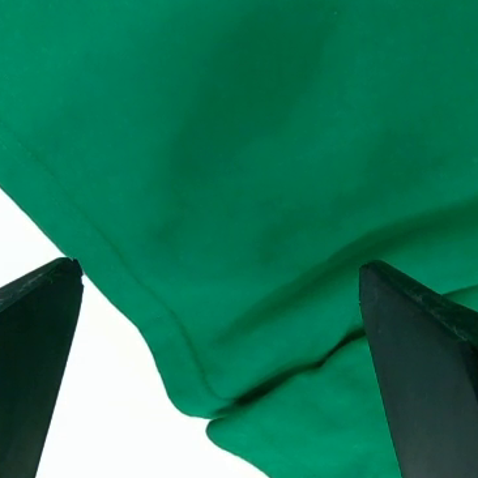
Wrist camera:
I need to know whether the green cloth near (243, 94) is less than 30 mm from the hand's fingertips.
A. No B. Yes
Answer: A. No
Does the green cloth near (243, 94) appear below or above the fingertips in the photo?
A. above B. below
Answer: A. above
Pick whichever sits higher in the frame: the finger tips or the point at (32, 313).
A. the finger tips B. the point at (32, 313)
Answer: A. the finger tips
